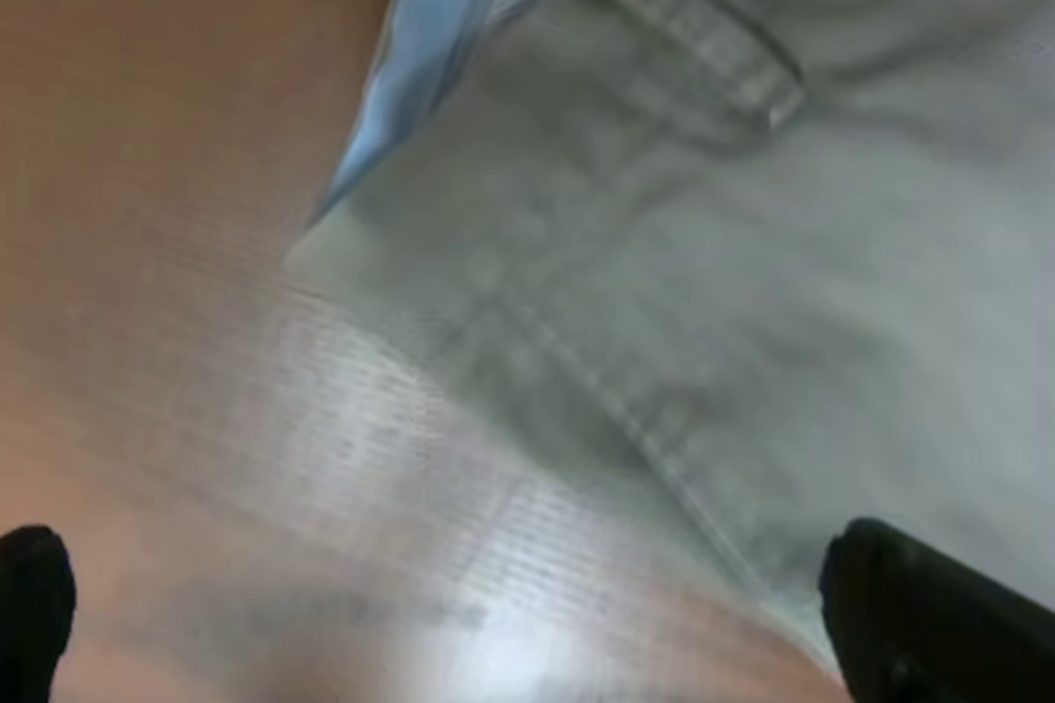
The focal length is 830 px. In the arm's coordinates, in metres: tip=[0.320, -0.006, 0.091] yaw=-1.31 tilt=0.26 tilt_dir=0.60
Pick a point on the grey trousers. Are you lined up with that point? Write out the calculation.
Grey trousers: pixel (803, 235)
Spot straight below the gripper: (485, 327)
Offset right in the image ≈ 0.070 m
Offset up in the image ≈ 0.025 m
Image right, in the arm's axes = (cos(yaw), sin(yaw)) = (cos(-1.31), sin(-1.31)) = (0.258, -0.966)
Image up, in the arm's axes = (-sin(yaw), cos(yaw)) = (0.966, 0.258)
Move = offset right · image right + offset up · image up = 0.070 · (0.258, -0.966) + 0.025 · (0.966, 0.258) = (0.042, -0.061) m
New position = tip + move = (0.320, -0.006) + (0.042, -0.061) = (0.362, -0.067) m
Length of the move = √(0.042² + (-0.061)²) = 0.074 m
Lined up (within 0.02 m)? 0.074 ≥ 0.02, so no
